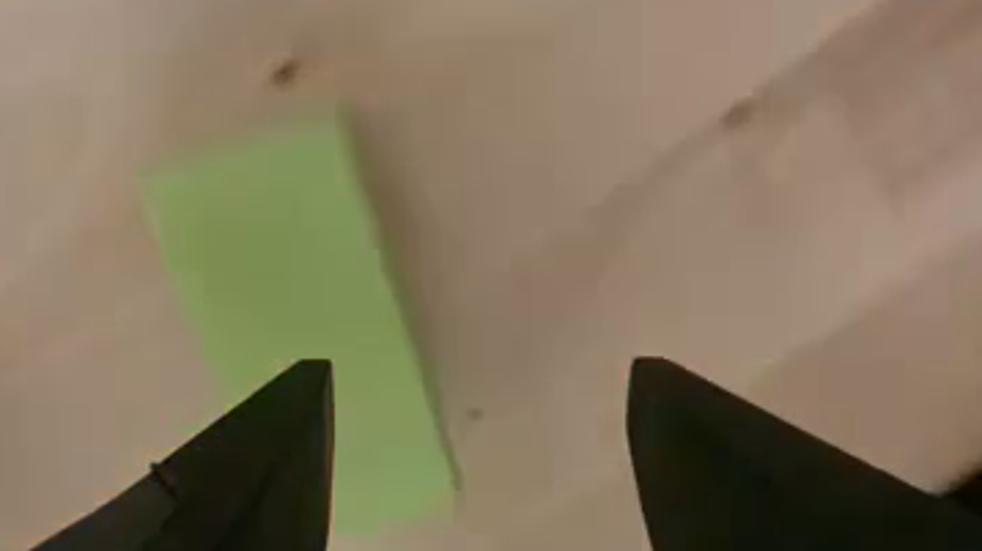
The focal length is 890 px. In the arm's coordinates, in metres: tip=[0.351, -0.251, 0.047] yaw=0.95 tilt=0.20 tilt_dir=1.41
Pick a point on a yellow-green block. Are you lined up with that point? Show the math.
Yellow-green block: at (297, 319)
Going straight down, the gripper lands at: (411, 310)
Offset right in the image ≈ -0.019 m
Offset up in the image ≈ -0.001 m
Image right, in the arm's axes = (cos(yaw), sin(yaw)) = (cos(0.95), sin(0.95)) = (0.582, 0.813)
Image up, in the arm's axes = (-sin(yaw), cos(yaw)) = (-0.813, 0.582)
Move = offset right × image right + offset up × image up = -0.019 × (0.582, 0.813) + (-0.001) × (-0.813, 0.582) = (-0.010, -0.016) m
New position = tip + move = (0.351, -0.251) + (-0.010, -0.016) = (0.341, -0.267) m
Distance to move = √((-0.010)² + (-0.016)²) = 0.019 m
Lined up (within 0.02 m)? 0.019 < 0.02, so yes
